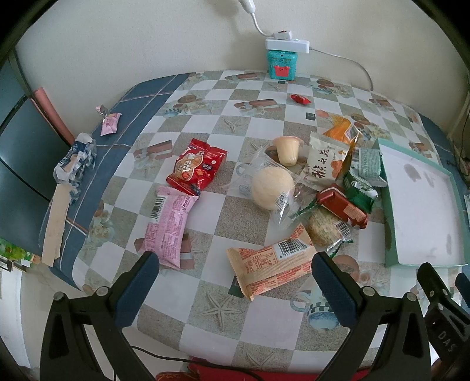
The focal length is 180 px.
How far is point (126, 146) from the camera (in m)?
0.349
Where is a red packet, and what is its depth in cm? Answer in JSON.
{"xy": [197, 167], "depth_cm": 25.8}
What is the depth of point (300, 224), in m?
0.208
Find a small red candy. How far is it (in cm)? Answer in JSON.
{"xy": [300, 99], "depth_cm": 33.2}
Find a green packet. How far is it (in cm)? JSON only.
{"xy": [360, 192], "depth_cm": 18.0}
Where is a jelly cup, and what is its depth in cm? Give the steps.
Position in the image: (288, 149)
Edge pixels: (285, 135), (295, 164)
Apparent size = sqrt((295 - 285)**2 + (164 - 135)**2) = 31 px
Physical size ~ 4.5 cm
Distance = focal length * physical size / apparent size = 180 * 4.5 / 31 = 26.1 cm
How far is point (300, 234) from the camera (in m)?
0.199
